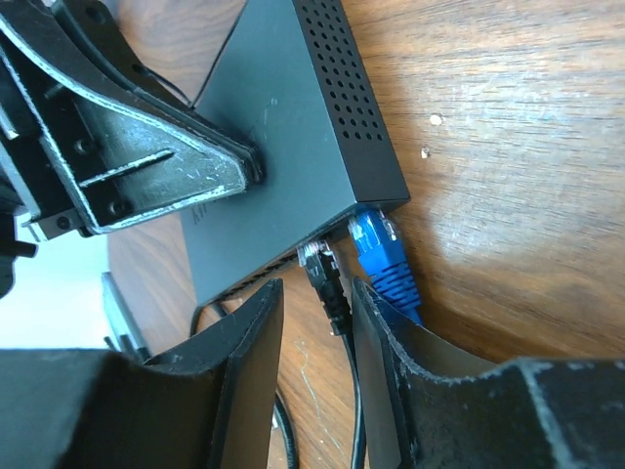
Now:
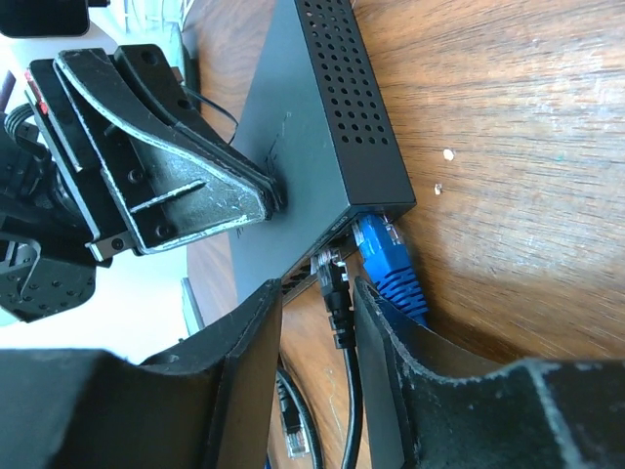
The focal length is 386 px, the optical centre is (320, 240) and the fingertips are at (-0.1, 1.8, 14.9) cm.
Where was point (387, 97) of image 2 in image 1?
[368, 67]
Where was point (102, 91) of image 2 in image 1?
[43, 45]
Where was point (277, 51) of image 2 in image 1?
[257, 33]
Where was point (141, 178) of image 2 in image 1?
[90, 148]
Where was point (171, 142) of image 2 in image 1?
[134, 107]
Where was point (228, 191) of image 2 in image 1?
[202, 160]
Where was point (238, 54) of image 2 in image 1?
[178, 25]
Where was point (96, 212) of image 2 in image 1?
[35, 186]
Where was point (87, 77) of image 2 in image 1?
[24, 28]
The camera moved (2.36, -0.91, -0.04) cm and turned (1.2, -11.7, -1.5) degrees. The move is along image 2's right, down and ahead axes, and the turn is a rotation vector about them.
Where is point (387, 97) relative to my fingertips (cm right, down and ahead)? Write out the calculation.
Match in image 1: (368, 67)
Lens distortion: small
Without the rotation = (368, 67) rotated by (-1.2, 11.7, 1.5) degrees = (455, 71)
Parallax in x = 455 - 387 = 68 px
Pixels from centre = 455 - 320 = 135 px
Depth = (focal length · move right - pixels from centre · move ahead) / parallax = (386 · 2.36 - 135 · (-0.04)) / 68 = (910.96 - (-5.4)) / 68 = 916.36 / 68 = 13.5 cm
Right of the camera = (x - centre x) · depth / focal length = (387 - 320) · 13.5 / 386 = 2.3 cm
Down from the camera = (y - centre y) · depth / focal length = (97 - 240) · 13.5 / 386 = -5.0 cm
Offset = (right, down, depth) - fingertips = (2.3, -5.0, 13.5) - (-0.1, 1.8, 14.9) = (2.4, -6.8, -1.4) cm
Between the fingers? no
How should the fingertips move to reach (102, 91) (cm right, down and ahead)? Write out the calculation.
Match in image 1: (43, 45)
Lens distortion: small
Without the rotation = (43, 45) rotated by (-1.2, 11.7, 1.5) degrees = (155, 70)
Parallax in x = 155 - 102 = 53 px
Pixels from centre = 155 - 320 = -165 px
Depth = (focal length · move right - pixels from centre · move ahead) / parallax = (386 · 2.36 - (-165) · (-0.04)) / 53 = (910.96 - 6.6) / 53 = 904.36 / 53 = 17.1 cm
Right of the camera ≈ -9.8 cm
Down from the camera ≈ -6.7 cm
Offset = (right, down, depth) - fingertips = (-9.8, -6.7, 17.1) - (-0.1, 1.8, 14.9) = (-9.7, -8.5, 2.2) cm
Between the fingers? no
